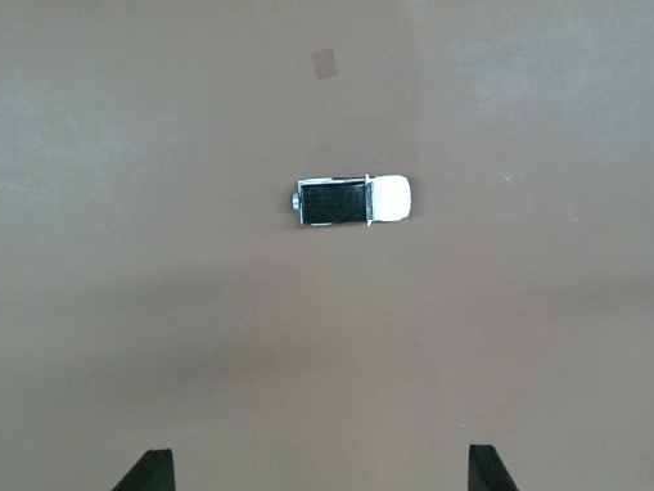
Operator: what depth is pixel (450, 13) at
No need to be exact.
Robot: 0.55m
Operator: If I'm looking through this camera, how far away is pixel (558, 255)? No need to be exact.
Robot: 0.59m
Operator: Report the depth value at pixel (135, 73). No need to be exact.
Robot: 0.58m
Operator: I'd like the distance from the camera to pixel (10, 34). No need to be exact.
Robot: 0.58m
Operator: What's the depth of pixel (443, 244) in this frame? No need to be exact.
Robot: 0.59m
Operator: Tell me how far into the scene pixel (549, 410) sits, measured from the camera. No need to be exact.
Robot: 0.62m
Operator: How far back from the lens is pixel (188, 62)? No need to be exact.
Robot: 0.57m
